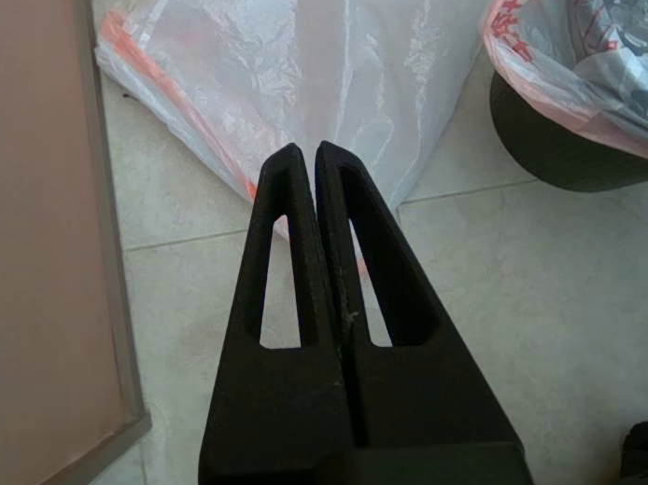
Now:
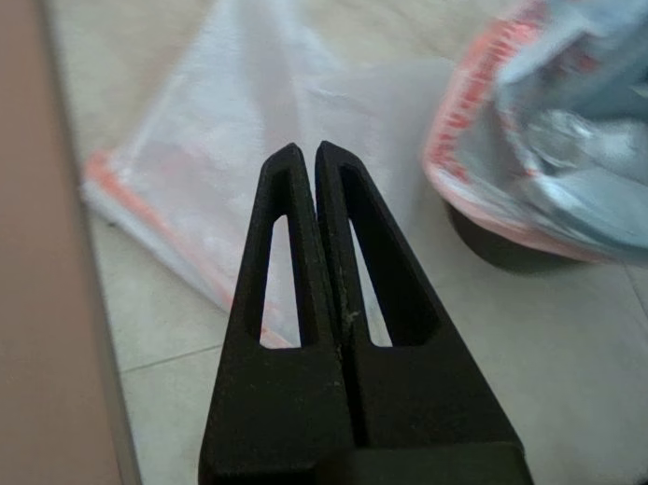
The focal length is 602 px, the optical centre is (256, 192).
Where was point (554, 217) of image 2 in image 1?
[630, 100]
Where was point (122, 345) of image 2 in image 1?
[129, 222]
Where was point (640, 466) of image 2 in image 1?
out of view
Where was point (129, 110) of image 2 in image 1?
out of view
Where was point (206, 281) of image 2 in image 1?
[223, 160]
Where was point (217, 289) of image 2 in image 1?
[233, 172]
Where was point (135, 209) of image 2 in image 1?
[152, 76]
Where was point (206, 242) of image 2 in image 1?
[226, 122]
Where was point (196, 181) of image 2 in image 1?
[220, 53]
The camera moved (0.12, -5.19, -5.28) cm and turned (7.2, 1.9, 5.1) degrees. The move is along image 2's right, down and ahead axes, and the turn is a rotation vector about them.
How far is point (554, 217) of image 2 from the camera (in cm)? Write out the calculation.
Match in image 1: (630, 100)
Lens distortion: too large to triangulate
Depth by eye ≈ 45.3 cm
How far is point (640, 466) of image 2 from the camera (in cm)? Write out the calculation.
Match in image 1: out of view, so can't triangulate
Depth by eye ≈ 65.0 cm
